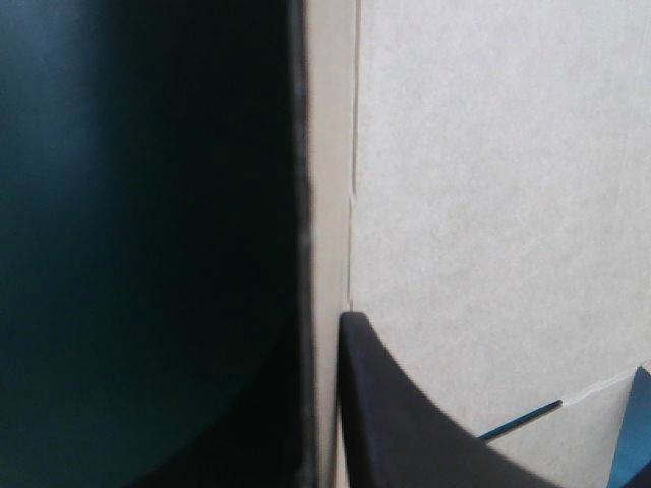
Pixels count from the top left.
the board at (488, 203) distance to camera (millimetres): 180
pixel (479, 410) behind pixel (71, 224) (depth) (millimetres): 93
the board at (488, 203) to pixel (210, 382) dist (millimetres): 111
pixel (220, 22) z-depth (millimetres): 119
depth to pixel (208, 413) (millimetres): 144
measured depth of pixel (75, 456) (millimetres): 128
